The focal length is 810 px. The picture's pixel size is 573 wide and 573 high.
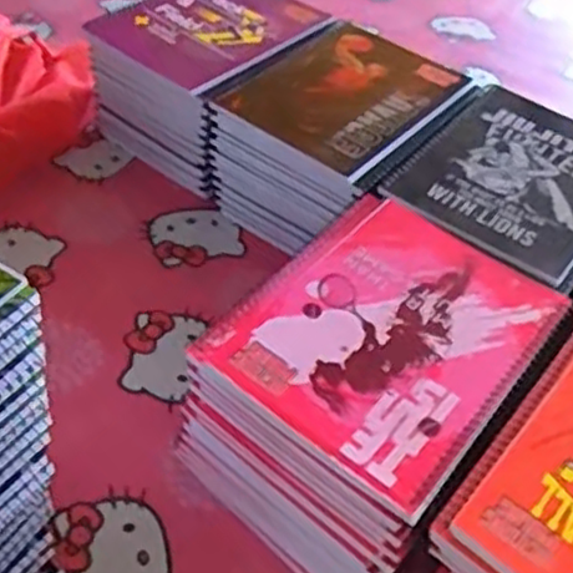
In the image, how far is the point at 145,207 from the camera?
748 millimetres

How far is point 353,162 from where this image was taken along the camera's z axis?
629 millimetres

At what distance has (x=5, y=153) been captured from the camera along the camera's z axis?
2.414 ft

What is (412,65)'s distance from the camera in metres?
0.73

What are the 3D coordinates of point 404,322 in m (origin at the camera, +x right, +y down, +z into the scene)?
(0.075, 0.022, 0.522)

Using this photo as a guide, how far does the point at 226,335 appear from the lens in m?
0.51

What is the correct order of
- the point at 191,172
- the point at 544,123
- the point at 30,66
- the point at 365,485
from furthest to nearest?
the point at 30,66 > the point at 191,172 > the point at 544,123 > the point at 365,485

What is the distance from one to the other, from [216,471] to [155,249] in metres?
0.23

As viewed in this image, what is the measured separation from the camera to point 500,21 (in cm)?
103.3

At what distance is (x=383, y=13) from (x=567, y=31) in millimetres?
242

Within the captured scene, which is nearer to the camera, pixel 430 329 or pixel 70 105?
pixel 430 329

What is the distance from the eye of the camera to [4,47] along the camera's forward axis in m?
0.82

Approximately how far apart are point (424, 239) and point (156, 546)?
0.875 ft

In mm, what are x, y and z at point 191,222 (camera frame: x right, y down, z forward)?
(-86, -59, 735)

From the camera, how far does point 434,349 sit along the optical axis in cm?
50.9

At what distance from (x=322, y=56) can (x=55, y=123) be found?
0.875 feet

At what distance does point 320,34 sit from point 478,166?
0.22 meters

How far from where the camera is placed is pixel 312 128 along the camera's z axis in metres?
0.64

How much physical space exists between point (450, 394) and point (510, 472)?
0.06 meters

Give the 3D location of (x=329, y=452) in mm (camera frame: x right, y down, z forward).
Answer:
(24, 90, 462)

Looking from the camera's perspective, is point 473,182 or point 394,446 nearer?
point 394,446

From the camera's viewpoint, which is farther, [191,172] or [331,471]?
[191,172]

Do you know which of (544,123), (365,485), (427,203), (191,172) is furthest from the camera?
(191,172)
